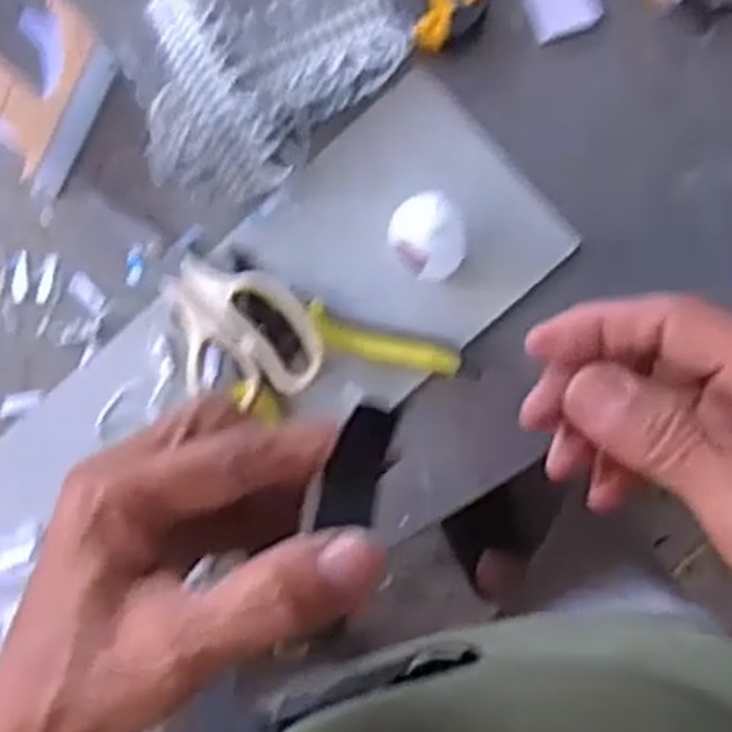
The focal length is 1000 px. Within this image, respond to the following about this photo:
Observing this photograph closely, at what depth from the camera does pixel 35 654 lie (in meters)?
0.277

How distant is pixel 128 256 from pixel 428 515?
0.763 feet

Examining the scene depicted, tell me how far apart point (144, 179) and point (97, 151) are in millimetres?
32

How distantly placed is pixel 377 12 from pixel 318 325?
177 mm

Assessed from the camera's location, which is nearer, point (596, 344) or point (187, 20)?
point (596, 344)

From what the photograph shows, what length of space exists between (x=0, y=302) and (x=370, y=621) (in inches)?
36.36

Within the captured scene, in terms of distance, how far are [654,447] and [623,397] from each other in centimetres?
1.9

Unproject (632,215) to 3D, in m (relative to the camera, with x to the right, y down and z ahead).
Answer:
(0.147, -0.082, 0.588)

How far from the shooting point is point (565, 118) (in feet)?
1.957

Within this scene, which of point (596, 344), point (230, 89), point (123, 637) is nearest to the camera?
point (123, 637)

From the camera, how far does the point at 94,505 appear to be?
11.18 inches

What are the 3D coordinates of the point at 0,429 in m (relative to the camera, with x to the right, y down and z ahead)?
(-0.220, 0.038, 0.582)

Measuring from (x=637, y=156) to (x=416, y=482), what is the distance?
0.718 ft

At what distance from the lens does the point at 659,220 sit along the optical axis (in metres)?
0.587

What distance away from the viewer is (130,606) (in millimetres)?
277

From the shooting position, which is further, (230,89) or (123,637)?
(230,89)

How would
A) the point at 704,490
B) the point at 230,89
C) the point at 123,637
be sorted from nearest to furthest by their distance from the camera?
1. the point at 123,637
2. the point at 704,490
3. the point at 230,89

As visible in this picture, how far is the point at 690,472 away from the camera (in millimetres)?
311

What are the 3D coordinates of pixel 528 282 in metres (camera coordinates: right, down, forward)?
(0.091, -0.046, 0.592)

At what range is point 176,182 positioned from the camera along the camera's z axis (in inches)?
23.02

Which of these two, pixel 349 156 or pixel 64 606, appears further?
pixel 349 156

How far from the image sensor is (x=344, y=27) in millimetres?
583

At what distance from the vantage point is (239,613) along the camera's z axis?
266mm
